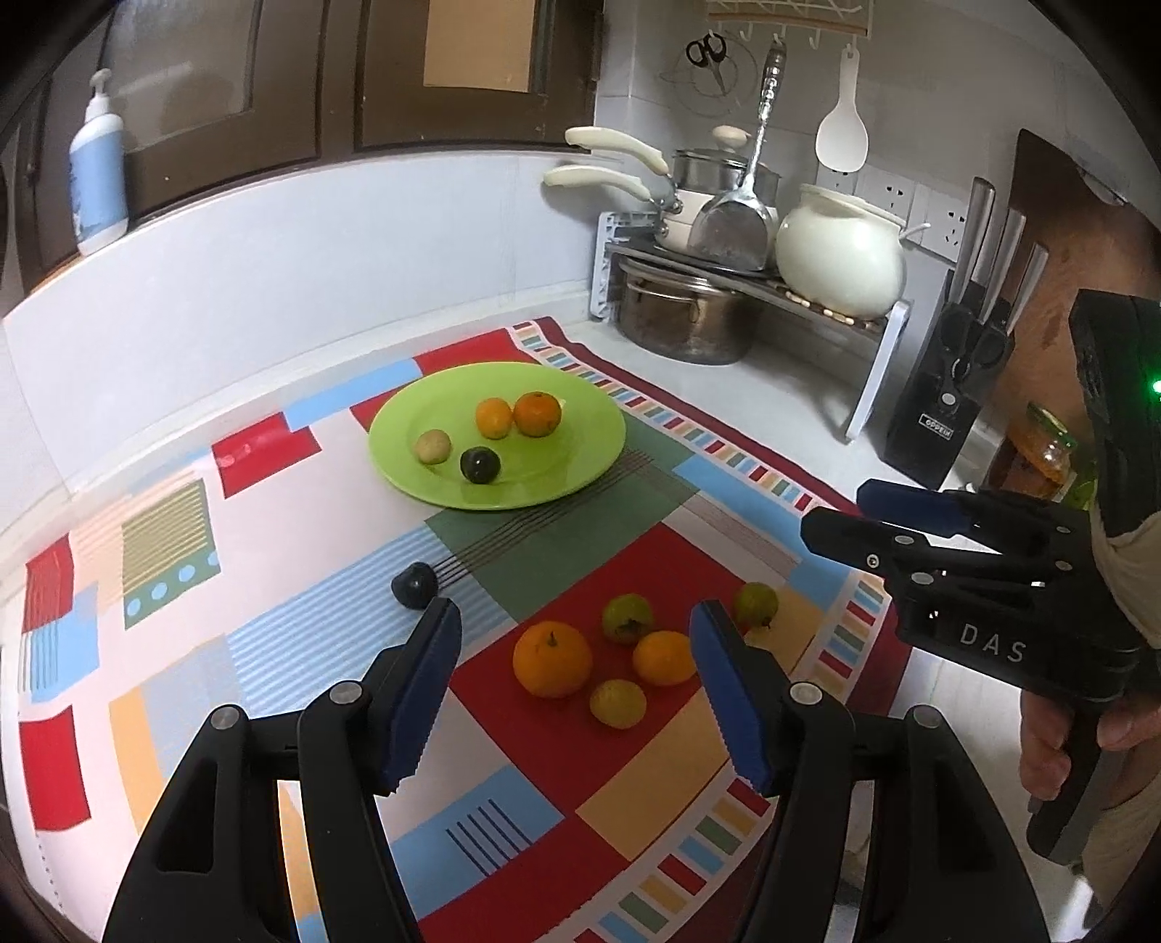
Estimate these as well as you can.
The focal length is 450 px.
1. Suppose a robot labels objects in order along a horizontal pass, and the green fruit at x=626, y=616 gets an earlier label than the dark fruit at x=417, y=584. Did it start at the left or right?
(a) left
(b) right
b
2. Assuming the lens faces north, is the green fruit at x=626, y=616 west or east of the dark fruit at x=417, y=584?
(a) east
(b) west
a
